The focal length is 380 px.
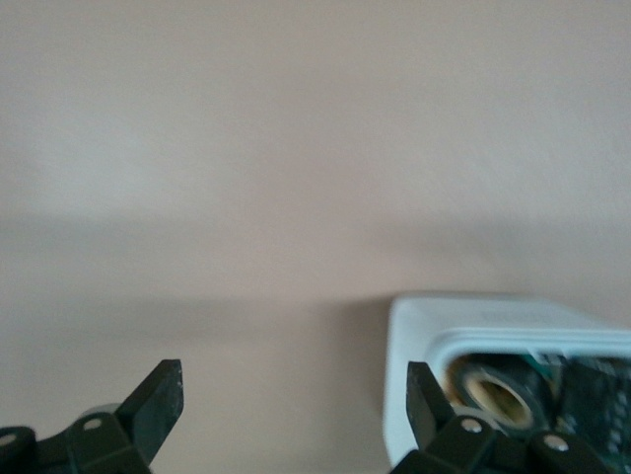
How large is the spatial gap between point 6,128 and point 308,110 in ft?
0.818

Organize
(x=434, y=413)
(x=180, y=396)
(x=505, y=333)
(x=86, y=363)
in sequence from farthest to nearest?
1. (x=86, y=363)
2. (x=505, y=333)
3. (x=180, y=396)
4. (x=434, y=413)

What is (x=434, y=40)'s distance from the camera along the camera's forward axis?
0.311 m

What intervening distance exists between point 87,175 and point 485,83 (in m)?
0.341

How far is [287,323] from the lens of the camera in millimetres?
334

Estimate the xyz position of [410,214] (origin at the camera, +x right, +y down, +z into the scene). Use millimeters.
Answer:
(78, -23, 326)

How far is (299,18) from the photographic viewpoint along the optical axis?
30.7 cm

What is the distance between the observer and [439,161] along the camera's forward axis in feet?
1.055

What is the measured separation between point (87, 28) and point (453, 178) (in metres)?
0.323

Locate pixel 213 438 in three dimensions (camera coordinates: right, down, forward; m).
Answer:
(-0.096, 0.180, 0.346)

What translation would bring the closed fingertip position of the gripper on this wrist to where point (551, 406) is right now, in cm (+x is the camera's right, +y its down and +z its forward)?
(14.6, 3.4, 5.7)

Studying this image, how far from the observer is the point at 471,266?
0.331m

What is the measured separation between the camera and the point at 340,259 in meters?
0.329

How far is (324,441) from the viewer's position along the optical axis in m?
0.348

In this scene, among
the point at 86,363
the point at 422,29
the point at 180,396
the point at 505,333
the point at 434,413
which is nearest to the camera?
the point at 434,413

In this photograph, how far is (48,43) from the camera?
30.6 centimetres

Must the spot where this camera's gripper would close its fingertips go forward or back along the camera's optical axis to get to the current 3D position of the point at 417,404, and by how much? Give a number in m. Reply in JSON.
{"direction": "back", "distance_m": 0.031}

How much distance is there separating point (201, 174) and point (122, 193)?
2.71 inches

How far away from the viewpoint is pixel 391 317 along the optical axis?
1.099ft

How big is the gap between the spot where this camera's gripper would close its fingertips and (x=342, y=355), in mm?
181

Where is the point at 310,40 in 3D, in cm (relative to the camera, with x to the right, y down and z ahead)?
(-0.7, -16.3, 30.9)

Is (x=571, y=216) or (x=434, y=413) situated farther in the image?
(x=571, y=216)

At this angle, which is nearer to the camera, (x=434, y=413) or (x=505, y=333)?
(x=434, y=413)

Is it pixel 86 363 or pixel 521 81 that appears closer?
pixel 521 81

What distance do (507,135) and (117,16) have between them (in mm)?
334

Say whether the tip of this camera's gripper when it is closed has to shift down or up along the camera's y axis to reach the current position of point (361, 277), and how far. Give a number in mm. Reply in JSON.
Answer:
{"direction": "up", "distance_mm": 31}

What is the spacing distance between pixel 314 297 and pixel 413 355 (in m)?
0.104
